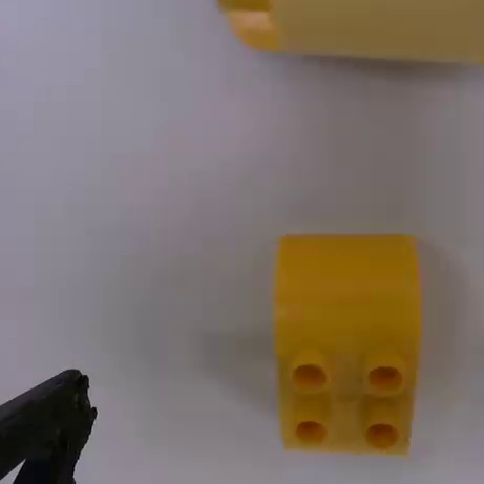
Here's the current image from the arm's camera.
Question: Longest visible extent of the yellow curved block?
Answer: At full length, the yellow curved block measures close to 5.1 cm.

Question: From where this photo was taken, how far away is the yellow curved block?
Answer: In this image, the depth of the yellow curved block is roughly 8.5 cm.

Question: How wide is the yellow curved block, so I know how far to open the claw?
Answer: A grasp on the yellow curved block requires a jaw opening of about 3.0 cm.

